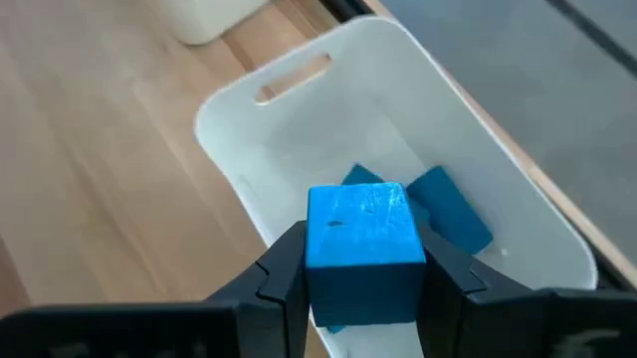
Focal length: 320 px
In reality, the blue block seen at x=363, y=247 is 1.2 in wide.
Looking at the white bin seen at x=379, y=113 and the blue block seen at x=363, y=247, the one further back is the white bin.
